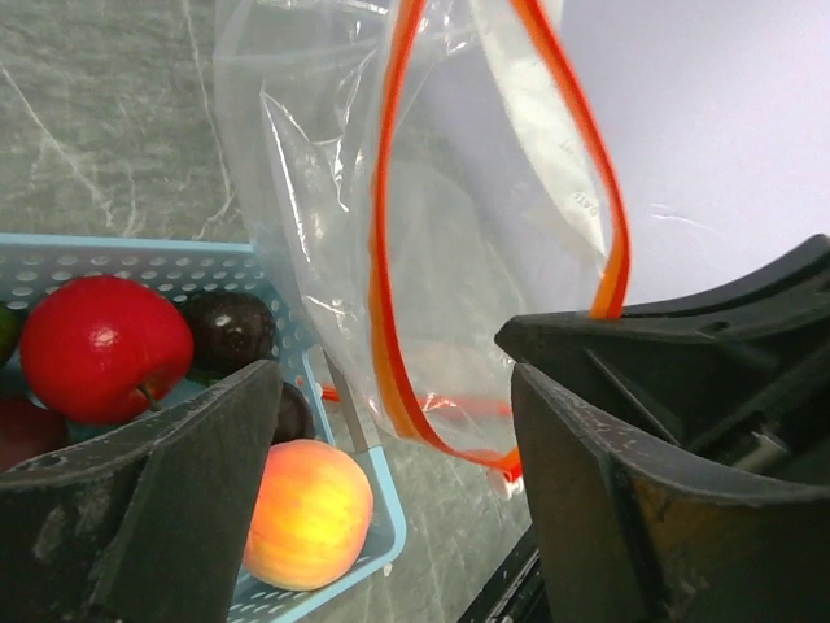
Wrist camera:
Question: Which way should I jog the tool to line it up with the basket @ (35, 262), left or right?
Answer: Left.

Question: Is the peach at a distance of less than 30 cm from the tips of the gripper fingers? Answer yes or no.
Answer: Yes.

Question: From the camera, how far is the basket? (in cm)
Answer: 24.5 cm.

